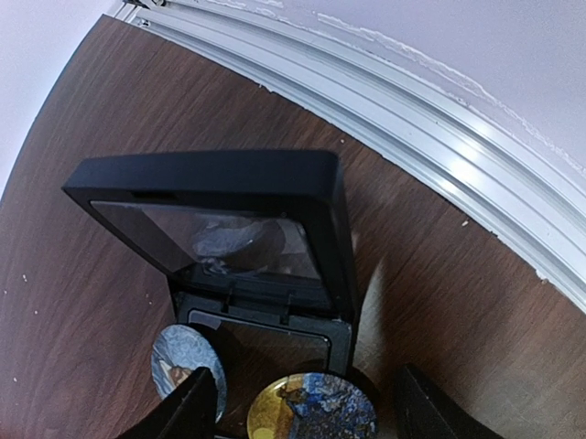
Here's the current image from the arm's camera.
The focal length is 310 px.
Point to a round brooch, then give the depth in inches. <316, 419>, 3.4 in
Find the depth of the surface at <381, 325>. (in inches) Approx. 3.9 in.
